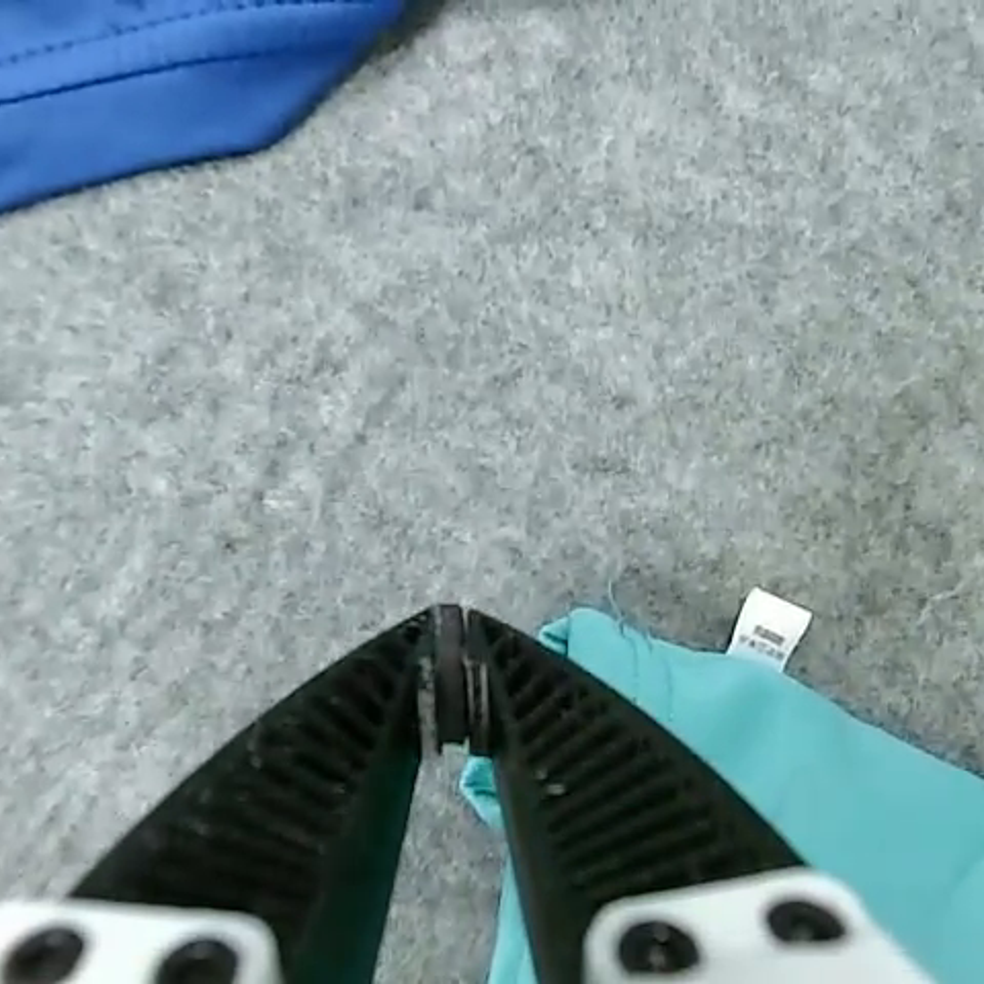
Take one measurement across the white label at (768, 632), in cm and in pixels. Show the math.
Physical span ≈ 1.3 cm
Opposite edges: (736, 618), (796, 645)
Span in pixels = √((796 − 736)² + (645 − 618)²) = 66 px
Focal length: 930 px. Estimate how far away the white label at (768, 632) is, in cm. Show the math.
Depth = focal length × physical span ÷ span in pixels = 930 × 1.3 ÷ 66 = 18.3 cm
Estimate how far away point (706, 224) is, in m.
0.188
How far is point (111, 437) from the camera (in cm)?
17.1
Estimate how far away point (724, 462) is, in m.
0.187
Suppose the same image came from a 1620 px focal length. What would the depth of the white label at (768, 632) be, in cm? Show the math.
Depth = focal length × physical span ÷ span in pixels = 1620 × 1.3 ÷ 66 = 31.9 cm
